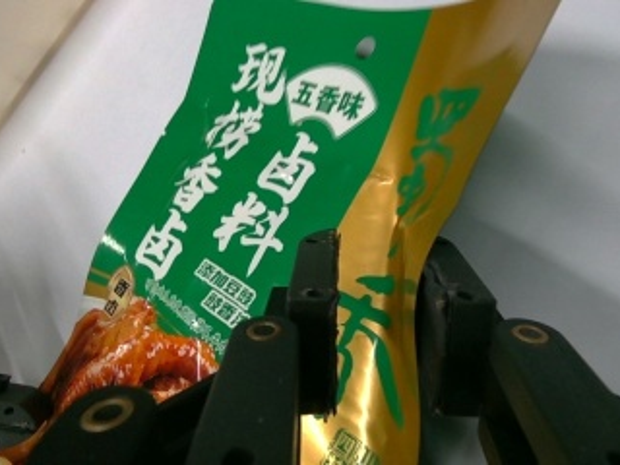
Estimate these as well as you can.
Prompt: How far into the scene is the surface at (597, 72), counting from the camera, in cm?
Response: Approx. 11.7cm.

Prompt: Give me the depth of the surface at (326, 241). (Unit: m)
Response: Approx. 0.097m.

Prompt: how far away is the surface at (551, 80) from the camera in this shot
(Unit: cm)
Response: Approx. 12.2cm.

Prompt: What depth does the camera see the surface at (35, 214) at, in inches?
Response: Approx. 9.2in.

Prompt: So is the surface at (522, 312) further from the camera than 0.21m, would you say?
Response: No.

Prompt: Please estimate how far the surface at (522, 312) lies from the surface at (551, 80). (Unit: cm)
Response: Approx. 7.0cm.

